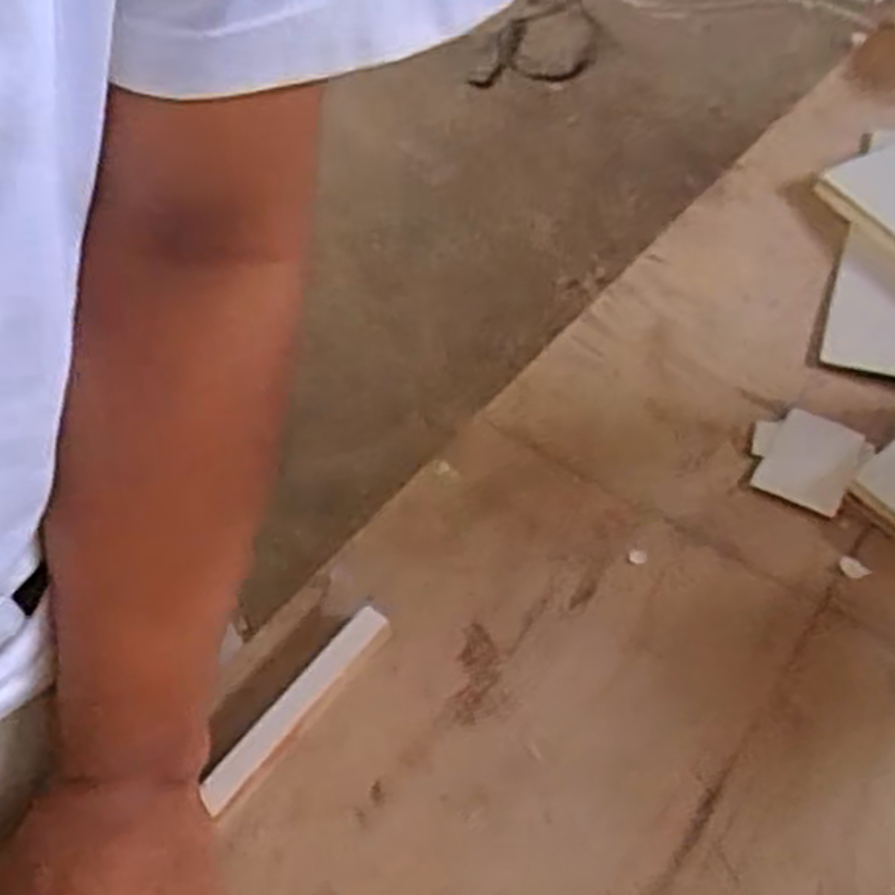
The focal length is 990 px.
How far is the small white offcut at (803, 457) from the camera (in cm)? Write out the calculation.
Opposite edges: (752, 433), (855, 476)
Actual size ≈ 7.2 cm
Apparent size = √((855 − 752)² + (476 − 433)²) = 112 px
Depth = focal length × actual size / apparent size = 990 × 7.2 / 112 = 63.6 cm
